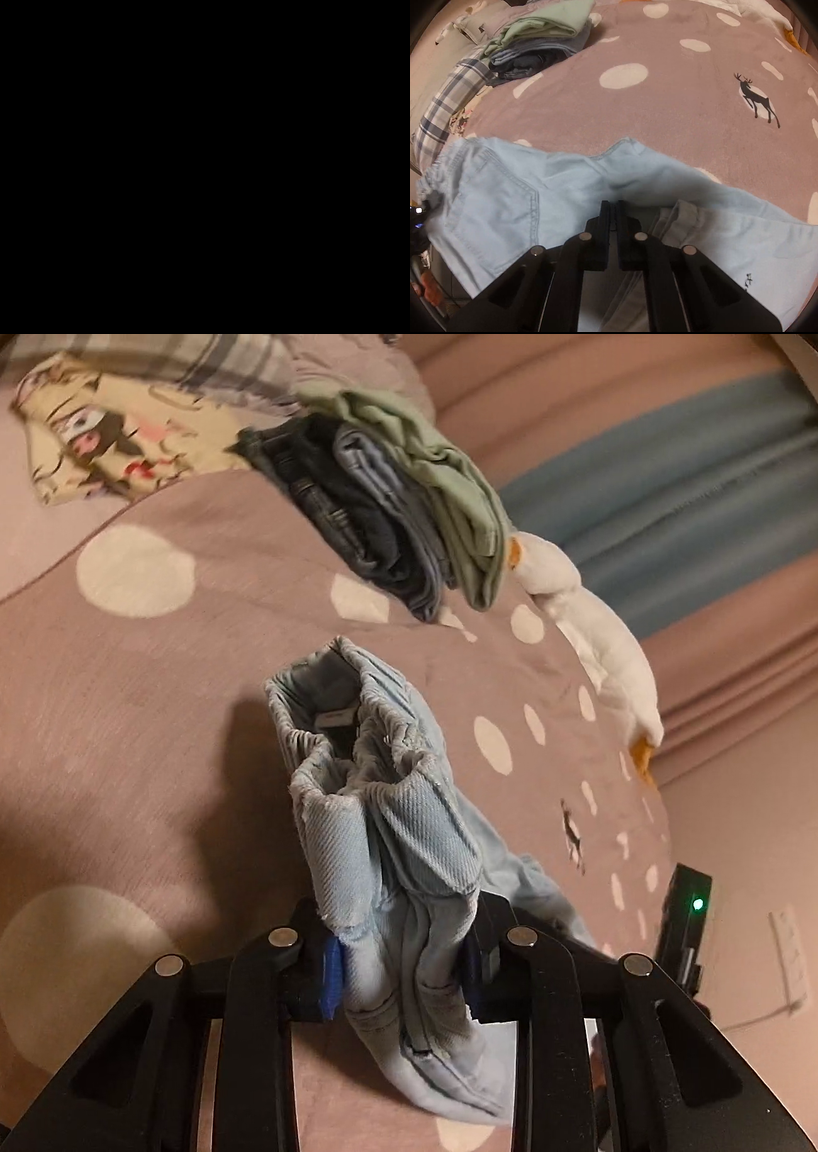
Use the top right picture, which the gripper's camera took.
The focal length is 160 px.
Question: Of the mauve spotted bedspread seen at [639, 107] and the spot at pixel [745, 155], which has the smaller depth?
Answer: spot at pixel [745, 155]

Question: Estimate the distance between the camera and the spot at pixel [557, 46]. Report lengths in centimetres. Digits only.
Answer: 22.4

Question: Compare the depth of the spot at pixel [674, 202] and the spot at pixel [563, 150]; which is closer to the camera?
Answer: spot at pixel [674, 202]

